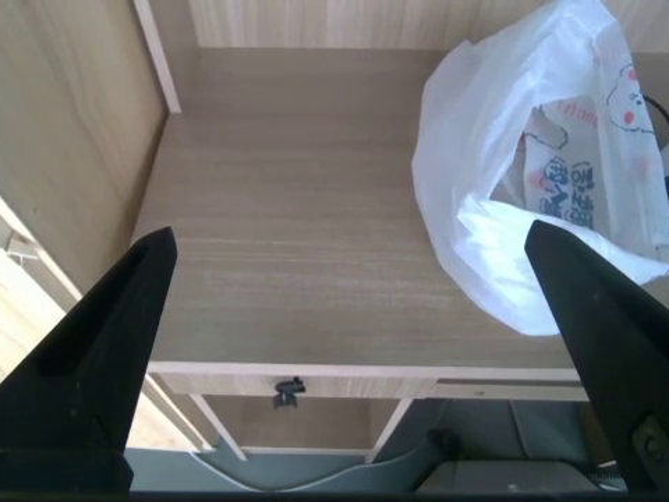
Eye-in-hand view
For this image, is the point at column 127, row 403 less than 200 mm away from the camera?
Yes.
For this image, is the bag @ column 558, row 166 less than 300 mm away from the camera?
No.
For this image, is the point at column 484, row 332 less than 900 mm away from the camera?
Yes.
For this image, is the point at column 597, row 46 less than 300 mm away from the camera?
No.
For this image, is the point at column 101, row 67 less than 680 mm away from the camera?
Yes.
